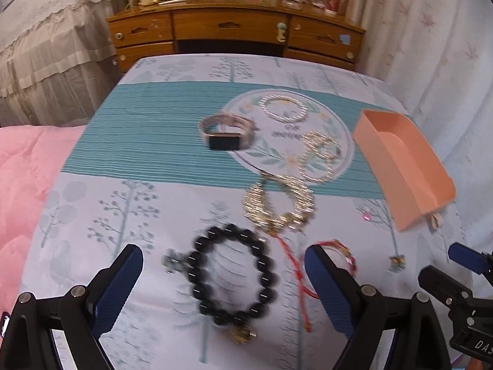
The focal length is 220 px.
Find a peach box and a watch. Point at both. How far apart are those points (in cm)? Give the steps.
Peach box: at (396, 143), depth: about 28.3 cm
Watch: at (217, 140), depth: about 25.7 cm
Gap in the image plane: about 31.0 cm
Depth gap = 28.3 - 25.7 = 2.6 cm
Total distance = sqrt(gap in the image plane^2 + depth gap^2) = sqrt(31.0^2 + 2.6^2) = 31.1 cm
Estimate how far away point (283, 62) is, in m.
0.43
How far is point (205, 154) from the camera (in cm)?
26.7
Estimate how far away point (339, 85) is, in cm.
38.2
